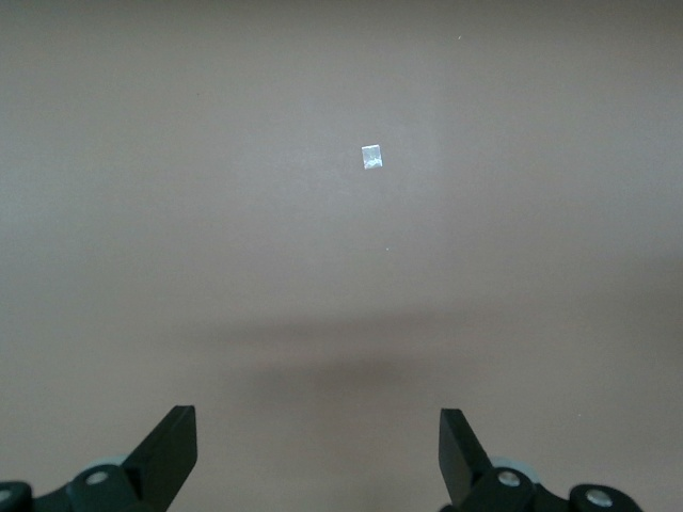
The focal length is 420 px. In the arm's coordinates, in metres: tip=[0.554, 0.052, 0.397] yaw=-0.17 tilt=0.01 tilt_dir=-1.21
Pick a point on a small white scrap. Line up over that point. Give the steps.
Small white scrap: pixel (370, 152)
Spot straight below the gripper: (335, 277)
Offset right in the image ~ 0.050 m
Offset up in the image ~ 0.167 m
Image right, in the arm's axes = (cos(yaw), sin(yaw)) = (cos(-0.17), sin(-0.17)) = (0.986, -0.169)
Image up, in the arm's axes = (-sin(yaw), cos(yaw)) = (0.169, 0.986)
Move = offset right * image right + offset up * image up = 0.050 * (0.986, -0.169) + 0.167 * (0.169, 0.986) = (0.078, 0.156) m
New position = tip + move = (0.554, 0.052) + (0.078, 0.156) = (0.632, 0.208) m
Distance to move = sqrt(0.078**2 + 0.156**2) = 0.174 m
Already lined up (within 0.02 m)? 0.174 >= 0.02, so no
